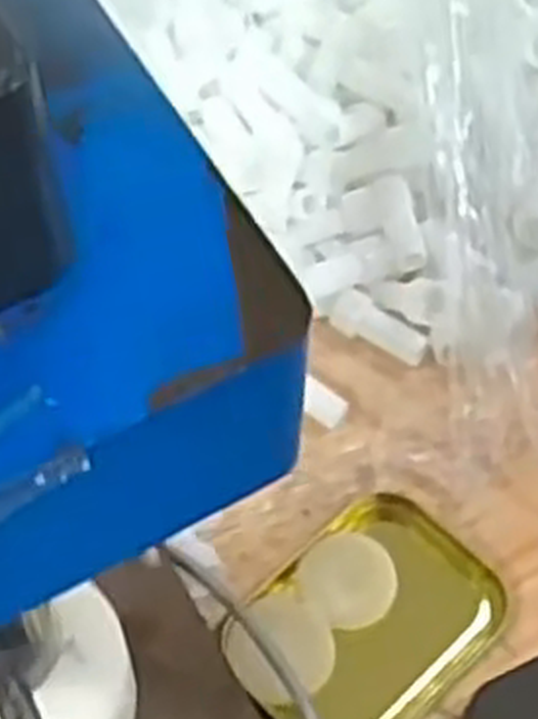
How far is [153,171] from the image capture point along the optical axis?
0.133 m

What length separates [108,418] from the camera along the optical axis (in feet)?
0.380

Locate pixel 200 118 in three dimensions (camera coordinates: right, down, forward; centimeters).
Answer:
(-2.8, -9.7, 49.1)

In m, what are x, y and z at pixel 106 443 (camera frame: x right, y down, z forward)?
(-0.016, 0.008, 0.115)

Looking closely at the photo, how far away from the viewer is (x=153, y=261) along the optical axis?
0.411 ft

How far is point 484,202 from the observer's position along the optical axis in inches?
18.73

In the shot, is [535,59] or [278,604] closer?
[278,604]

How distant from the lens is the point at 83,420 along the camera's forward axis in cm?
11.5

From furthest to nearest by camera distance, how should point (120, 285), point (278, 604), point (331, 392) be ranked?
point (331, 392) → point (278, 604) → point (120, 285)

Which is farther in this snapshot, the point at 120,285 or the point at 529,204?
the point at 529,204

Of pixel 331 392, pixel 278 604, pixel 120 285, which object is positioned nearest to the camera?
pixel 120 285

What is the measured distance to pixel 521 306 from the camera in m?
0.464

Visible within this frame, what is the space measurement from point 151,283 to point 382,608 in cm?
32.0

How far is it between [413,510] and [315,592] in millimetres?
48

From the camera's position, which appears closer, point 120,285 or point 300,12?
point 120,285

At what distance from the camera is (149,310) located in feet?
0.401

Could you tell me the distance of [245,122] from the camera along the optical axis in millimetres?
492

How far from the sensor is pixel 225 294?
0.123m

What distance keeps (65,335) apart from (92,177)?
0.068ft

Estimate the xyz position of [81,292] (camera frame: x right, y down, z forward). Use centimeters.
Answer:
(-1.9, -0.7, 12.3)

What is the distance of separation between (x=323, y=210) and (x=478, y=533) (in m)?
0.147

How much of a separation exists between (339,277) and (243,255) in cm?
36.3
